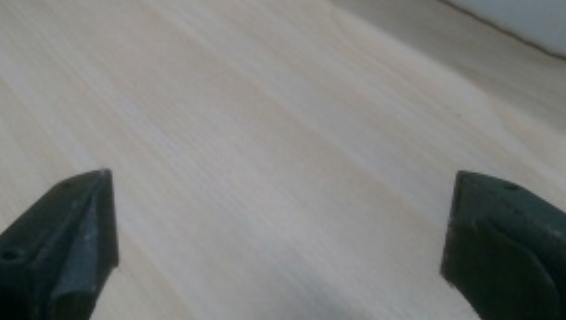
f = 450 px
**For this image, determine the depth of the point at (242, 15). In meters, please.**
~0.221 m

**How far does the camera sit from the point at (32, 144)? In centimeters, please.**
~17.9 cm

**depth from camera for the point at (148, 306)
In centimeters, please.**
~14.1 cm

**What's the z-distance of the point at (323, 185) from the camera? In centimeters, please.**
~16.8 cm

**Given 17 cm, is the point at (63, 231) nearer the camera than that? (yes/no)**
Yes

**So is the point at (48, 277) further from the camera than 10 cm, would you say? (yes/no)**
No

